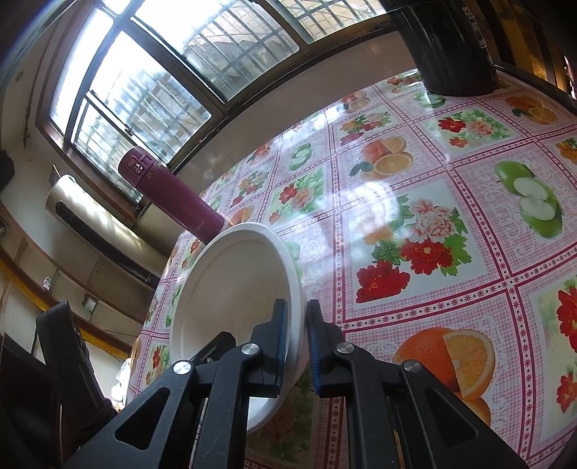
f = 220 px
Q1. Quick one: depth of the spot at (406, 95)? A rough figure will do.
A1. 28 cm

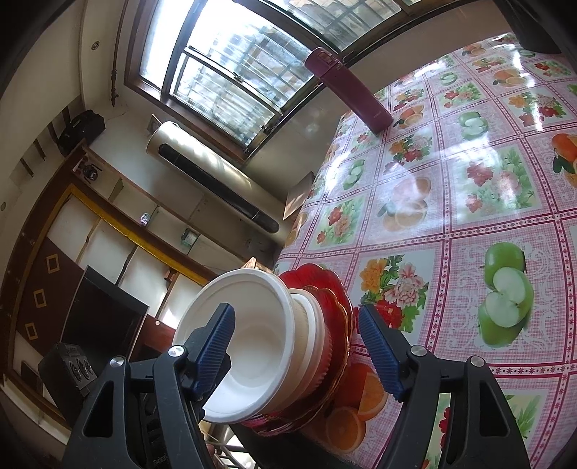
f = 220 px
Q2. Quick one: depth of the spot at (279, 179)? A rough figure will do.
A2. 208 cm

